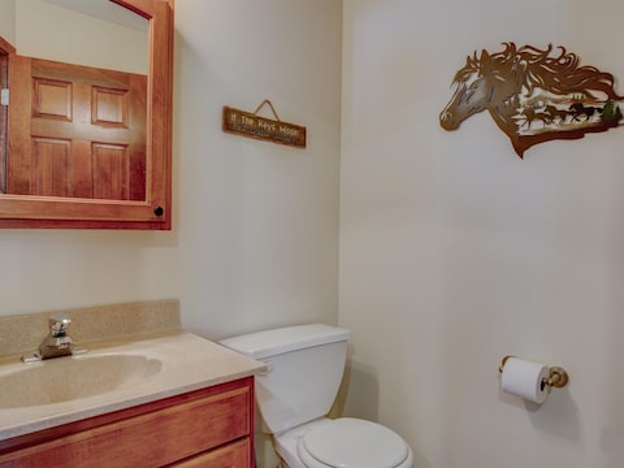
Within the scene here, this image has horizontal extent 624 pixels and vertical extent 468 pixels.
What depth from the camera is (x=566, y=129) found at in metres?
1.31

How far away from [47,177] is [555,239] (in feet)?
5.20

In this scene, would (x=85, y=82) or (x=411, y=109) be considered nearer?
(x=85, y=82)

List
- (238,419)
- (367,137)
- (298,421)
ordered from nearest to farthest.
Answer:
(238,419), (298,421), (367,137)

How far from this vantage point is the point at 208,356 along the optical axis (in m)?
1.18

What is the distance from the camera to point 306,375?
5.17 ft

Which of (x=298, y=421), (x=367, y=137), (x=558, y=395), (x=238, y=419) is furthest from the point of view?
(x=367, y=137)

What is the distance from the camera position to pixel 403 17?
1764 millimetres

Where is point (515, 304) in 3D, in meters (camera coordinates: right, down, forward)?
(0.73, 0.25, 1.43)

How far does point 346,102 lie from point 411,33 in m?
0.42

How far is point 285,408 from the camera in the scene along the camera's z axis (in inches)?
60.2

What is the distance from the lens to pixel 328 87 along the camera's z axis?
1.95 metres

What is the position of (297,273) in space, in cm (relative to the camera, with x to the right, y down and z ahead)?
(-6, 18, 185)

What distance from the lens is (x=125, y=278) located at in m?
1.38

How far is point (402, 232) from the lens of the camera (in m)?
1.77

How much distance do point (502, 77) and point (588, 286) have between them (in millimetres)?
788

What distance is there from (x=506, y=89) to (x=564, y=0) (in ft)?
1.02

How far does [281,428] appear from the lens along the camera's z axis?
1.53 metres

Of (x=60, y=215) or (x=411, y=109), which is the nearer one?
(x=60, y=215)

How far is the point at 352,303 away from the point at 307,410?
22.2 inches

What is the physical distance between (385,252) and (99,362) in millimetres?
1171

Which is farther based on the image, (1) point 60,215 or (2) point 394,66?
(2) point 394,66

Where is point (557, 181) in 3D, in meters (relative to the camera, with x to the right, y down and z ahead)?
(0.83, -0.18, 1.33)
